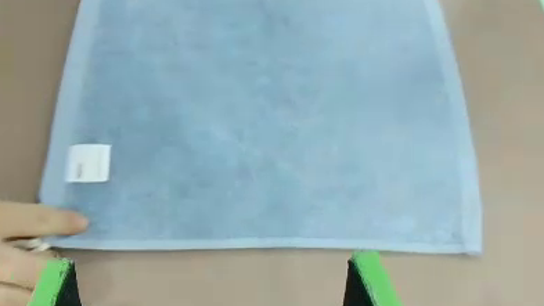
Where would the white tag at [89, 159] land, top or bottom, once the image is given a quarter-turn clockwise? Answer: top
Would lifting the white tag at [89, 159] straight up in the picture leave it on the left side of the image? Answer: yes
